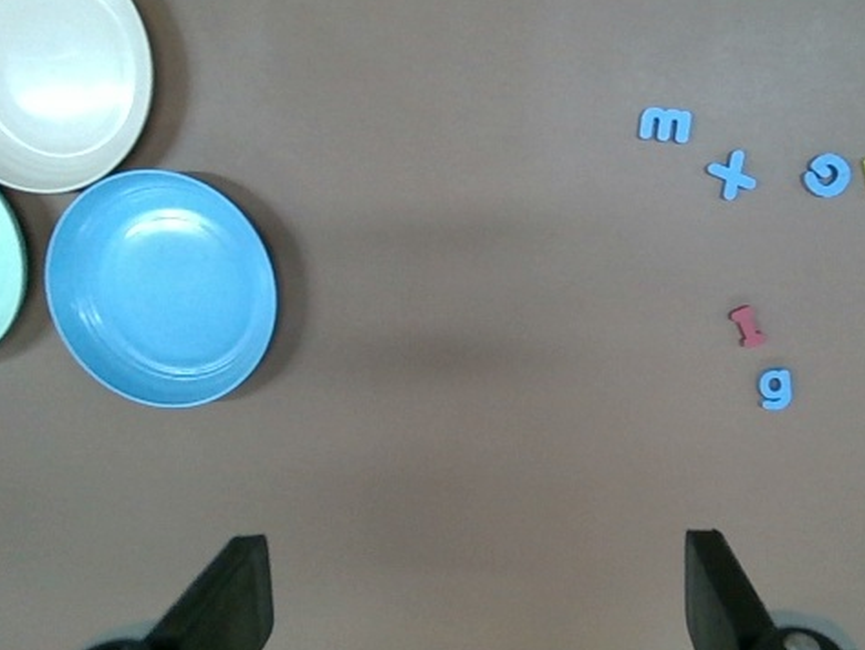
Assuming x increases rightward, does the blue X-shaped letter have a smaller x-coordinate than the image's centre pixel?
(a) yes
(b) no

(b)

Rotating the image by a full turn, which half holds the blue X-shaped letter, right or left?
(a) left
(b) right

(b)

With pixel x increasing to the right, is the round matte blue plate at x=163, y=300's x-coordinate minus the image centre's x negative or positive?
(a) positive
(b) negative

(b)

